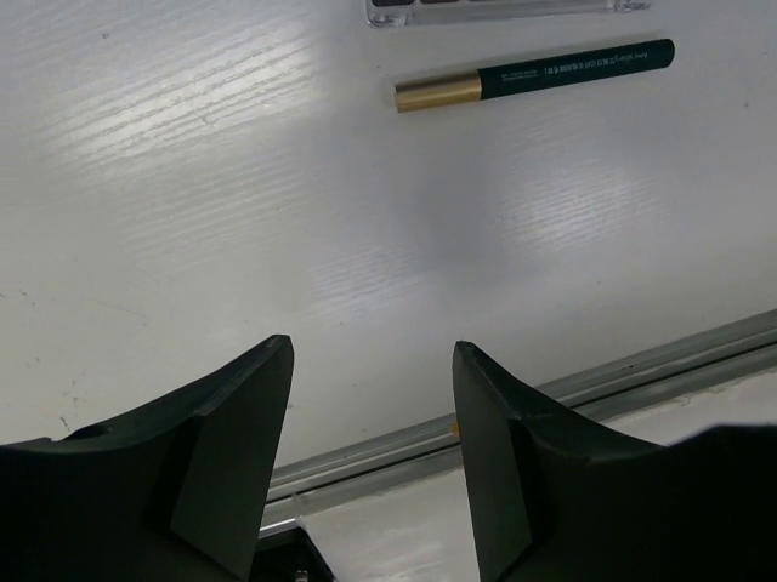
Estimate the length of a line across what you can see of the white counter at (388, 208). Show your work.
True span ≈ 23.5 cm
Edges: (388, 27), (388, 432)
Span in the image = 432 - 27 = 405 px
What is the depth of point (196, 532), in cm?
8.0
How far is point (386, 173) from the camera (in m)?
0.24
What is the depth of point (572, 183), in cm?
25.2
